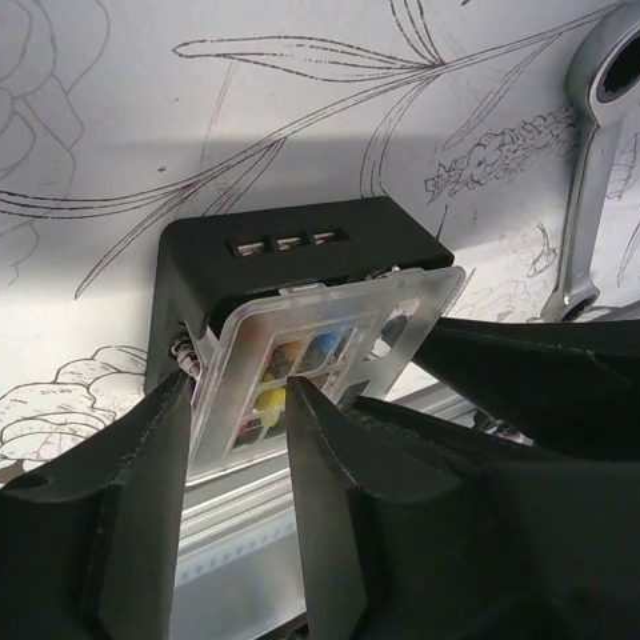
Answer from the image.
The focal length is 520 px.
How far must the arm move sideways so the gripper is aligned with the wrench?
Options: 12.9 cm to the left | 12.9 cm to the right
12.9 cm to the right
6 cm forward along the gripper axis — would that still leave it short of the wrench?
Options: No | Yes
Yes
